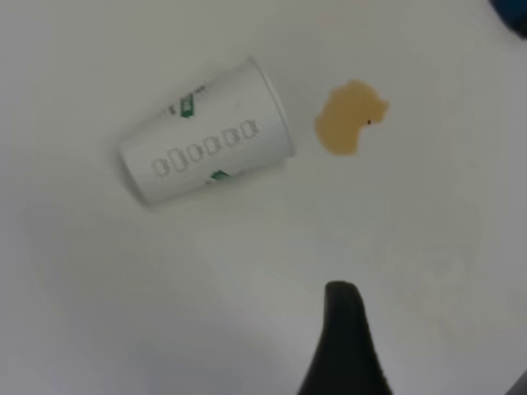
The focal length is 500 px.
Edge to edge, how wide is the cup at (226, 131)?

A gripper closing on the cup at (226, 131) needs an opening of about 7.0 cm.

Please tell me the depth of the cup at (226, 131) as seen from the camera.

The cup at (226, 131) is at a depth of 36.7 cm.

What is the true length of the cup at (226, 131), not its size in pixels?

Based on the photo, the length of the cup at (226, 131) is estimated at 12.3 cm.

